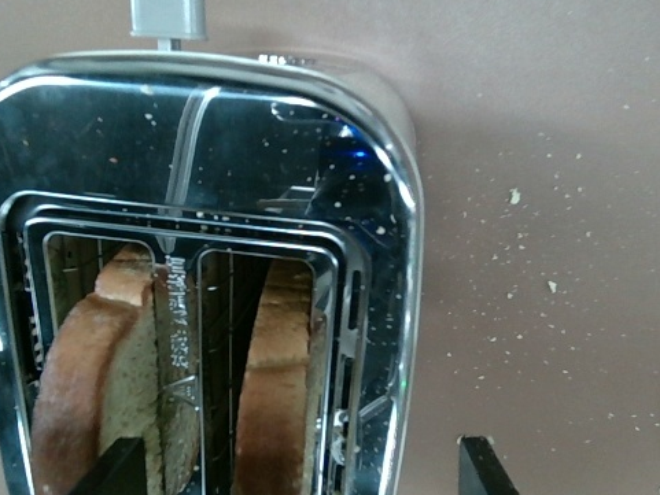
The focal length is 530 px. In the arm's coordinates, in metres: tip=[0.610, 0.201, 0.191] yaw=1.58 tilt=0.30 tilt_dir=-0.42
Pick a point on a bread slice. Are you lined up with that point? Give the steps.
Bread slice: pixel (280, 385)
Going straight down, the gripper lands at: (304, 448)
Offset right in the picture ≈ -0.005 m
Offset up in the picture ≈ 0.028 m
Picture right, in the arm's axes = (cos(yaw), sin(yaw)) = (cos(1.58), sin(1.58)) = (-0.009, 1.000)
Picture up, in the arm's axes = (-sin(yaw), cos(yaw)) = (-1.000, -0.009)
Move = offset right × picture right + offset up × picture up = -0.005 × (-0.009, 1.000) + 0.028 × (-1.000, -0.009) = (-0.028, -0.005) m
Goal = tip + move = (0.610, 0.201) + (-0.028, -0.005) = (0.582, 0.196) m
Length of the move = √((-0.028)² + (-0.005)²) = 0.028 m
Lined up (within 0.02 m)? 0.028 ≥ 0.02, so no
